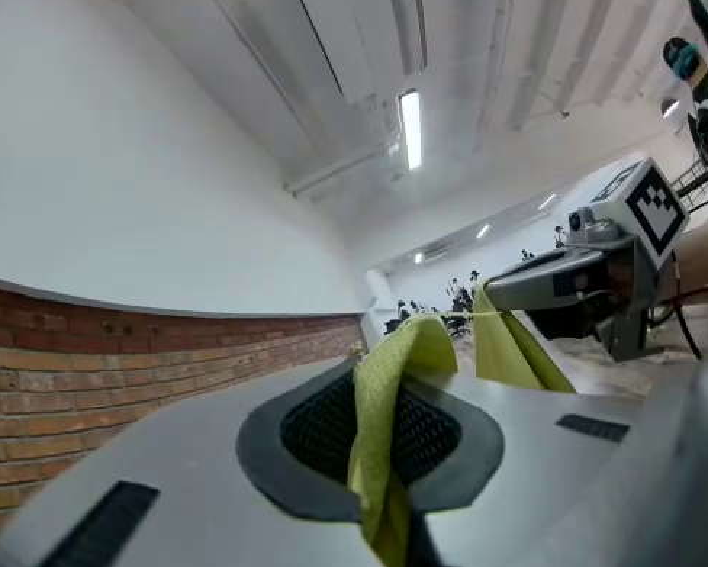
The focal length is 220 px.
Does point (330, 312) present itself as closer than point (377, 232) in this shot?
Yes

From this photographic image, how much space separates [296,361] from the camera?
1586 mm

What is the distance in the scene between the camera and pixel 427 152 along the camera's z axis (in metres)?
2.978

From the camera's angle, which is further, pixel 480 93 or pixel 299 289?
pixel 480 93

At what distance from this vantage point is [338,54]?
3.025ft

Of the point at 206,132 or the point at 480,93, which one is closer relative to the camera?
the point at 206,132

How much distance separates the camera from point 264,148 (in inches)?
73.96

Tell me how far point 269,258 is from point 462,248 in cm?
533.4

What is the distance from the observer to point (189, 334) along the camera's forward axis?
0.853 meters

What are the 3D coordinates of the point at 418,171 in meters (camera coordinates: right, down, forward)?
(1.187, -2.032, 3.544)

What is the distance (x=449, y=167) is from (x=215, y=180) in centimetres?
379.1

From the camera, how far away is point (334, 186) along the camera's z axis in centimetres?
289.7

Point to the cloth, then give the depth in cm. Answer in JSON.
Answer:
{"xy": [389, 429], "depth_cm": 9.0}

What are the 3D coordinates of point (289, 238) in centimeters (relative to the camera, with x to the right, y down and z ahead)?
(-57.9, -39.2, 187.2)

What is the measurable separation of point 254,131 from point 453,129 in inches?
110.43

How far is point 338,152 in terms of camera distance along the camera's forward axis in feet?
7.951

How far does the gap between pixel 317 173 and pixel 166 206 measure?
5.315ft

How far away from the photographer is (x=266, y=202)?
5.425 ft
